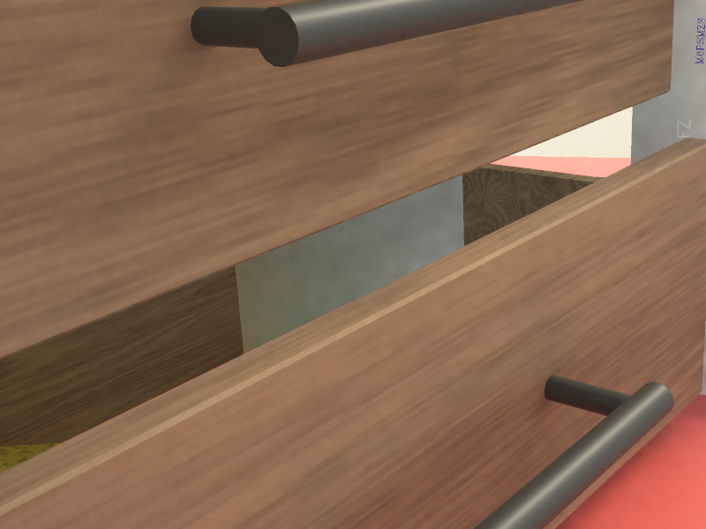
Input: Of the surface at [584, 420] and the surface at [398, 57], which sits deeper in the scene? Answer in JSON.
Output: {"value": "surface at [584, 420]"}
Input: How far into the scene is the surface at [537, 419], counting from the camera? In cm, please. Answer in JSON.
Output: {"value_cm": 32.0}
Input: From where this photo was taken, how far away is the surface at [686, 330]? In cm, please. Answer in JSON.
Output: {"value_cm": 40.4}
